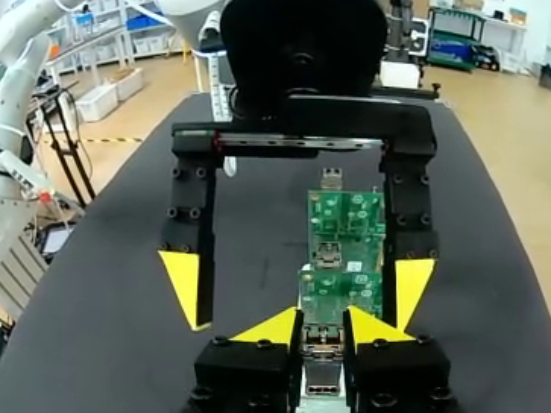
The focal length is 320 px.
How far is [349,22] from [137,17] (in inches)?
214.26

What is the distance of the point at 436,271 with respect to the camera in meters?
0.339

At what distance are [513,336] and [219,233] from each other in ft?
1.255

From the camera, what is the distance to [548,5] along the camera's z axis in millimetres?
2553

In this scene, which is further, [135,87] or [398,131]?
[135,87]

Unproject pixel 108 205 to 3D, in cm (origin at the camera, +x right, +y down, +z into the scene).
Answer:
(-28.8, 0.1, 49.7)

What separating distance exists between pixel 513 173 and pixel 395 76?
1.213 m

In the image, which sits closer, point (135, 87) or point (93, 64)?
point (135, 87)

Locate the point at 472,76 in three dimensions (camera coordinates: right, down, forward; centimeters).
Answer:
(217.8, -149.1, 291.9)

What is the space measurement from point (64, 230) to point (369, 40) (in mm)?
1312

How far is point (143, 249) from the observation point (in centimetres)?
41.5

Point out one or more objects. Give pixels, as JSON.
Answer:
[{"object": "module", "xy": [321, 372]}]

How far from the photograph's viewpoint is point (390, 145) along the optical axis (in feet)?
0.483

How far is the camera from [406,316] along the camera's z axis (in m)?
0.126

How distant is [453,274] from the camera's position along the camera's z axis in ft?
1.087

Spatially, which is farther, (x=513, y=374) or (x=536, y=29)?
(x=536, y=29)

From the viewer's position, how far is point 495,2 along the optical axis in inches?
112.16

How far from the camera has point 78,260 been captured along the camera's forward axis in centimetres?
40.9
